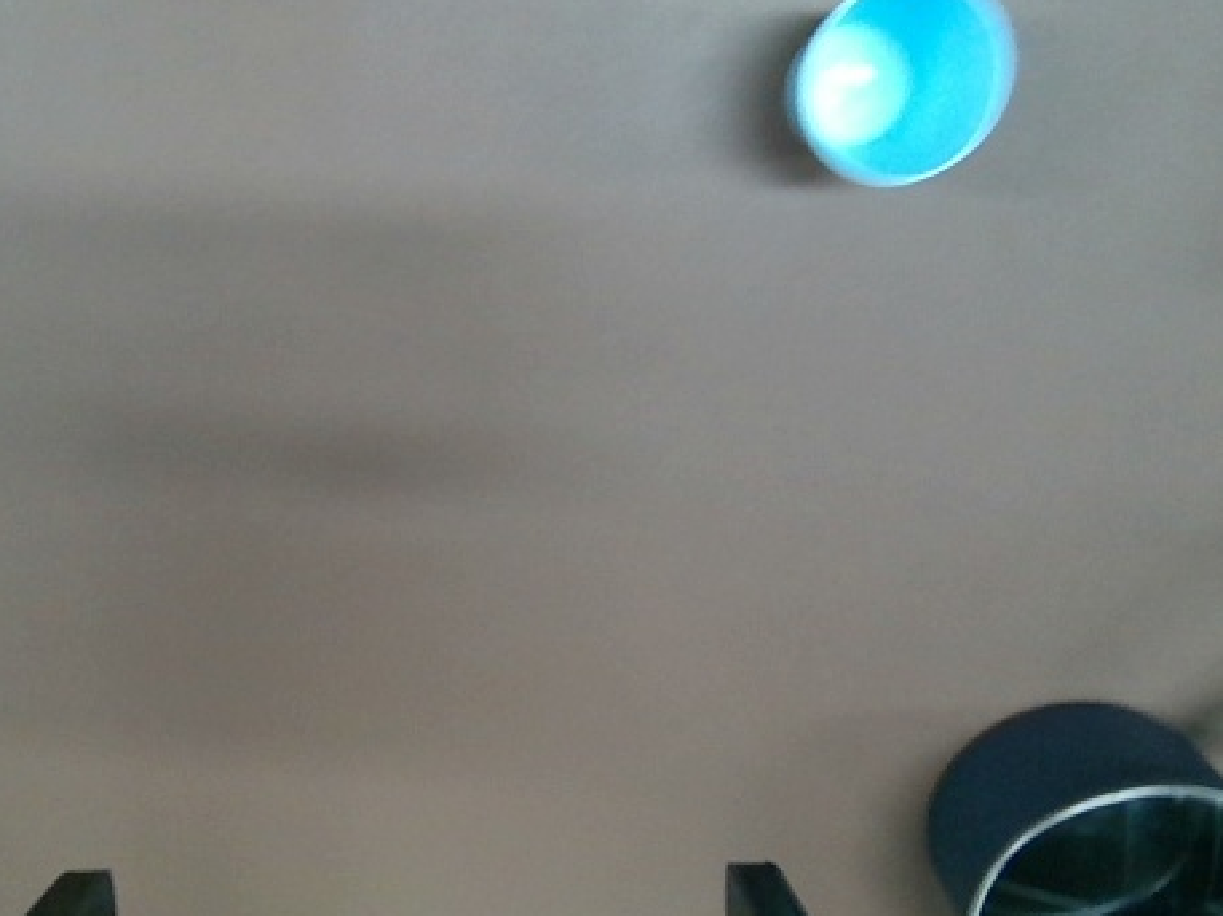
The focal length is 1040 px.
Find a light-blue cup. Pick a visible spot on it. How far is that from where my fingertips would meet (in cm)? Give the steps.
Where the fingertips would meet: pixel (425, 879), depth ≈ 16.4 cm
Light-blue cup: pixel (900, 81), depth ≈ 46.5 cm
Ahead = object depth − fingertip depth = 46.5 − 16.4 = 30.1 cm
Right of the fingertips ≈ 19.4 cm
Down from the fingertips ≈ -25.0 cm
Straight-line distance = √(ahead² + right² + down²) = √(30.1² + 19.4² + (-25.0)²) = 43.7 cm
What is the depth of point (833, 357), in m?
0.521
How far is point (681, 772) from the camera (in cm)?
61.2
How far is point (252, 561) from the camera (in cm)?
58.4
